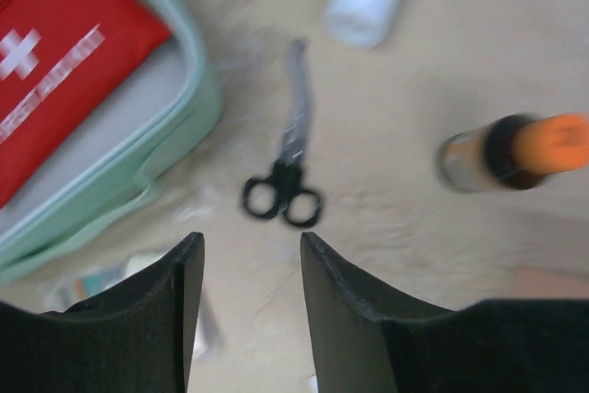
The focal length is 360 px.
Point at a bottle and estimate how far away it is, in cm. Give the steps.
Pixel: (505, 155)
Opposite edges: (516, 114), (519, 189)
Size in the image = √((519 − 516)² + (189 − 114)²) = 75 px
Physical size ≈ 4.3 cm
Distance = focal length × physical size / size in the image = 360 × 4.3 / 75 = 20.6 cm
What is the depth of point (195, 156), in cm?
28.2
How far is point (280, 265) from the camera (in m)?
0.278
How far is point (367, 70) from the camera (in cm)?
27.4
